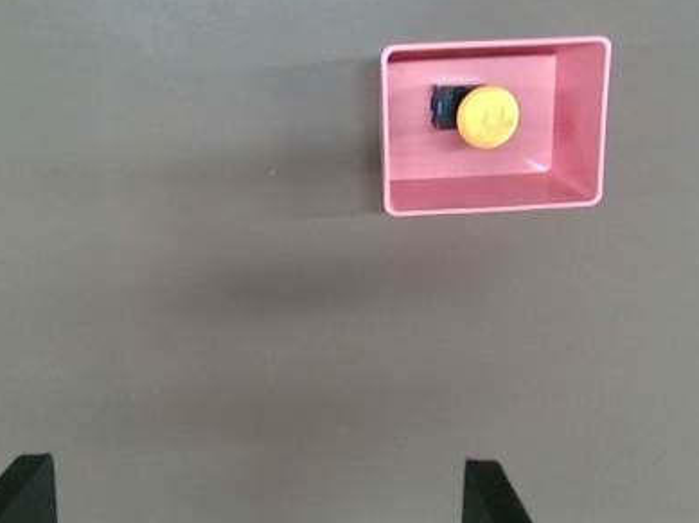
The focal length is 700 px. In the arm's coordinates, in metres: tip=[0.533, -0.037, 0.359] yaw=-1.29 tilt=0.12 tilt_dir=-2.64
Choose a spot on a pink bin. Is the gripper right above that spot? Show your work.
Pink bin: at (498, 187)
Going straight down, the gripper lands at: (278, 190)
Offset right in the picture ≈ 0.156 m
Offset up in the picture ≈ 0.005 m
Picture right, in the arm's axes = (cos(yaw), sin(yaw)) = (cos(-1.29), sin(-1.29)) = (0.277, -0.961)
Picture up, in the arm's axes = (-sin(yaw), cos(yaw)) = (0.961, 0.277)
Move = offset right × picture right + offset up × picture up = 0.156 × (0.277, -0.961) + 0.005 × (0.961, 0.277) = (0.048, -0.149) m
Goal = tip + move = (0.533, -0.037) + (0.048, -0.149) = (0.581, -0.186) m
Length of the move = √(0.048² + (-0.149)²) = 0.157 m
Lined up (within 0.02 m)? 0.157 ≥ 0.02, so no
